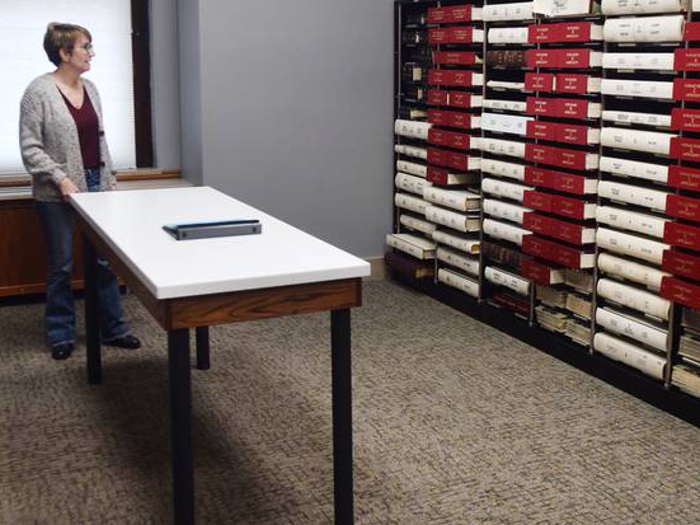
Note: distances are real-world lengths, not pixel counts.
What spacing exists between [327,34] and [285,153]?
2.17 feet

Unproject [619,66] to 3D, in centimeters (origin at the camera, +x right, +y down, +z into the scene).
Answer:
(97, -71, 339)

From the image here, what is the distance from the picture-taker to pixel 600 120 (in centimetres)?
364

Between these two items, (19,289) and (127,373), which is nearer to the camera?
(127,373)

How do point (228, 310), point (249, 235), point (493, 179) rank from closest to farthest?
point (228, 310), point (249, 235), point (493, 179)

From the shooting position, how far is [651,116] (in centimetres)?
330

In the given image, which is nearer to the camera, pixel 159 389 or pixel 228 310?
pixel 228 310

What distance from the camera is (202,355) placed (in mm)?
3866

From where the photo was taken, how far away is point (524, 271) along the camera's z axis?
4041mm

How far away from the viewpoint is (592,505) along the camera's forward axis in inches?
105

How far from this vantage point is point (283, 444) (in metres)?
3.12

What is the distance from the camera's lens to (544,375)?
12.3 ft

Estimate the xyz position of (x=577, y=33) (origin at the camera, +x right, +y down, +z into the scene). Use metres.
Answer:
(0.87, -0.88, 3.61)

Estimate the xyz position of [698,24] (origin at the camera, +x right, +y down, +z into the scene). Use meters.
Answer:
(1.13, -0.77, 3.04)

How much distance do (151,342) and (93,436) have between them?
1.08 metres

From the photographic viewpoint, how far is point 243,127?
4.92m

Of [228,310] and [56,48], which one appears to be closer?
[228,310]

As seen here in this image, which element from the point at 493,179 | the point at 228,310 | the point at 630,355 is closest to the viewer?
the point at 228,310

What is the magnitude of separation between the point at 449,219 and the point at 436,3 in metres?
1.11

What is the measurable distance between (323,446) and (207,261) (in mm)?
931

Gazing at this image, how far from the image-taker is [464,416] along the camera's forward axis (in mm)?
3338

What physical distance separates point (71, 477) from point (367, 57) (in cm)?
300

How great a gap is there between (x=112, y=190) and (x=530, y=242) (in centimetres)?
181
